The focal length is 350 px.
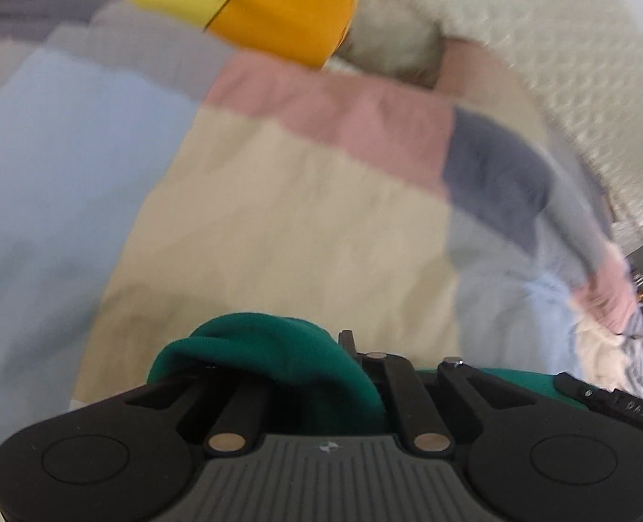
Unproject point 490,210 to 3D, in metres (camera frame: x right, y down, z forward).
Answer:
(0.146, -0.043, 0.273)

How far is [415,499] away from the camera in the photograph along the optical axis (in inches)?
1.76

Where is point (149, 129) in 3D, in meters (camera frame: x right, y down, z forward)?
(-0.091, -0.069, 0.157)

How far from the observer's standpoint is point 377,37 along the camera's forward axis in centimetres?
46.8

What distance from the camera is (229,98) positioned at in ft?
0.645

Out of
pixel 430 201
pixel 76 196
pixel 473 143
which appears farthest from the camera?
pixel 473 143

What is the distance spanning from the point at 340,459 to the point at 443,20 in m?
0.603

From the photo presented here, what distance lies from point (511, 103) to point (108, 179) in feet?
1.572

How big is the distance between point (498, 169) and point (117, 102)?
30.8 cm

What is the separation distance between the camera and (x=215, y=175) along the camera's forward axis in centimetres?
16.6

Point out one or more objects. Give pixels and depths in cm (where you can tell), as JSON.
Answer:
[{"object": "cream quilted headboard", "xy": [610, 106], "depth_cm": 47.8}, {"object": "patchwork bed cover", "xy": [262, 209], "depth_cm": 16.9}, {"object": "dark green garment", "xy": [265, 352]}]

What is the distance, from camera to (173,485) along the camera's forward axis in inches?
1.81

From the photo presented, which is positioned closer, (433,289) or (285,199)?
(285,199)

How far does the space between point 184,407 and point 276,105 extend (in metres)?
0.198

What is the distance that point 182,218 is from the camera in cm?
14.7

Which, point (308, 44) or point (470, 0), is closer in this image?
point (308, 44)

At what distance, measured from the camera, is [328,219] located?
187 millimetres

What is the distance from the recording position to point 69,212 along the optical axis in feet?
0.387
